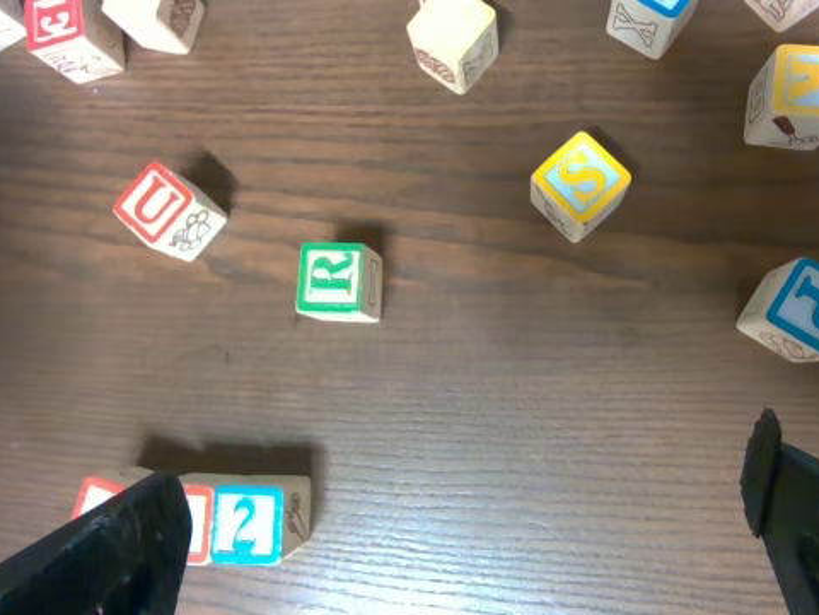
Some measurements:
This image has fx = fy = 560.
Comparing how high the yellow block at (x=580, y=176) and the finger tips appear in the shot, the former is higher.
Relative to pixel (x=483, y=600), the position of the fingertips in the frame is higher.
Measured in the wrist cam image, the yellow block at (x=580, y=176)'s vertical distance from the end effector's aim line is 25 millimetres up.
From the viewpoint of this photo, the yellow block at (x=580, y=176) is 225 millimetres away.
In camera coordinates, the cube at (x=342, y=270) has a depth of 232 millimetres.
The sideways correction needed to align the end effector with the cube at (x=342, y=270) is 48 millimetres to the left.
